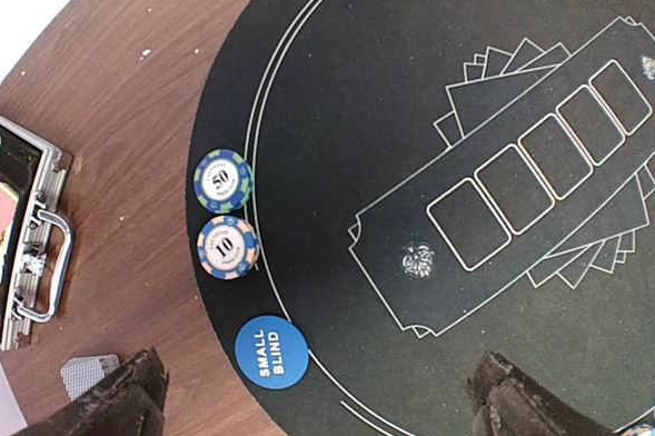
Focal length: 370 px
<question>How far are the gripper fingertips from the green-and-blue striped poker chip near (222, 174) (cm)?</question>
<answer>16.5</answer>
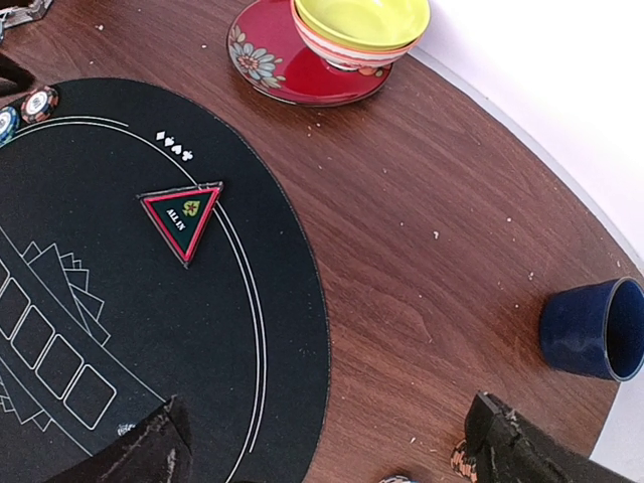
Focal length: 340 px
<question>How far are the gripper fingertips from the red-edged triangle marker (cm)?</question>
<answer>20.0</answer>
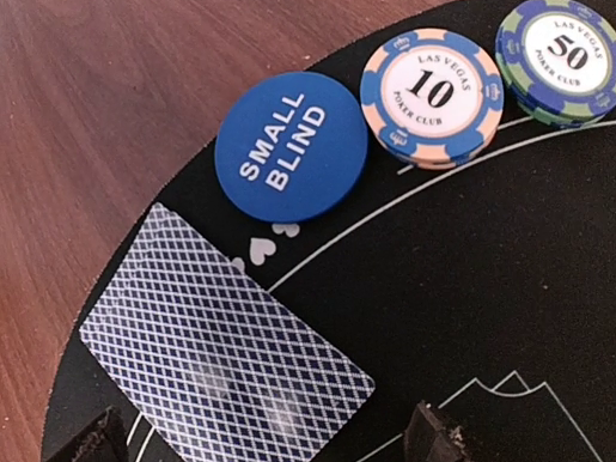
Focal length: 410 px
<question>How far are the gripper fingertips from the blue disc near (291, 143) (cm)?</question>
<answer>8.1</answer>
